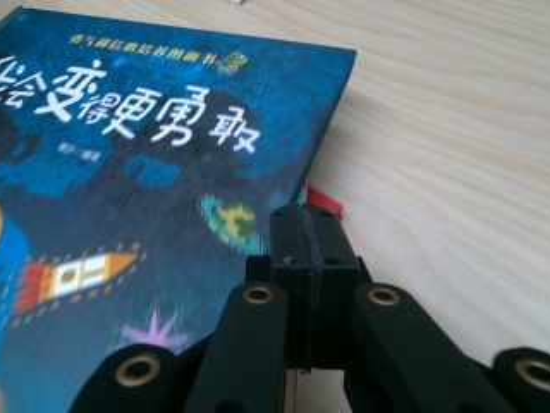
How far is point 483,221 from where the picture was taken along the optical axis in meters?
0.159

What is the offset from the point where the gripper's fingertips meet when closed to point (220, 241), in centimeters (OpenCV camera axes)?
(-2.3, 0.5, 1.2)

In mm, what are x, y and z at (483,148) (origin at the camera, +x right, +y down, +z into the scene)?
(97, -27, 177)

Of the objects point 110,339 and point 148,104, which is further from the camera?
point 148,104

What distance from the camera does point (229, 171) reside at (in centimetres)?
14.1

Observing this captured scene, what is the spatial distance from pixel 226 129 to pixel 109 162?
1.94 inches

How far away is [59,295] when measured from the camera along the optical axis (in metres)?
0.119

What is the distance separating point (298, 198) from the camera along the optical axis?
0.438 feet

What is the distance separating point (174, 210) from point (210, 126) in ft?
0.137

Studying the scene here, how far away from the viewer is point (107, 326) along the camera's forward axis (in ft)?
0.369

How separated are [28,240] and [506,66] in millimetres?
239

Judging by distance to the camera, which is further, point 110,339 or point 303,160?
point 303,160

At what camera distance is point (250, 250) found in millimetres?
107

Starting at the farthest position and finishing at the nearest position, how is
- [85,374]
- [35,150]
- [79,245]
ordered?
1. [35,150]
2. [79,245]
3. [85,374]

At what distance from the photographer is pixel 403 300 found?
7.0 cm

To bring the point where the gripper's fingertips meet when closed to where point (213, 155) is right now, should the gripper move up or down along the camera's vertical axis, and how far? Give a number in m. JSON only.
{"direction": "up", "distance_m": 0.026}

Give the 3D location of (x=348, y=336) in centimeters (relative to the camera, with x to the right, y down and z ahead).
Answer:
(1.5, 2.7, 7.7)

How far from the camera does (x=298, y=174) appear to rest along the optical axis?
0.451 ft

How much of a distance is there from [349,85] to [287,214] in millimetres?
135

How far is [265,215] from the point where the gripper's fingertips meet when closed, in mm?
9

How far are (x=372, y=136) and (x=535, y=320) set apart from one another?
102mm

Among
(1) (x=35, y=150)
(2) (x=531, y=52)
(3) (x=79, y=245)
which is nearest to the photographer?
(3) (x=79, y=245)

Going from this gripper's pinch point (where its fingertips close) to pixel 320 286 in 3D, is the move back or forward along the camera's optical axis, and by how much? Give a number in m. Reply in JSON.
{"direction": "back", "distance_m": 0.036}

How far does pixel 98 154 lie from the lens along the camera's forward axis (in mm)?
152

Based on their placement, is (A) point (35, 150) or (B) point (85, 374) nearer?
(B) point (85, 374)

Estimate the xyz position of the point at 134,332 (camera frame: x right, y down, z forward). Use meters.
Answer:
(-0.042, 0.037, 0.109)

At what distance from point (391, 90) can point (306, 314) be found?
0.160 meters
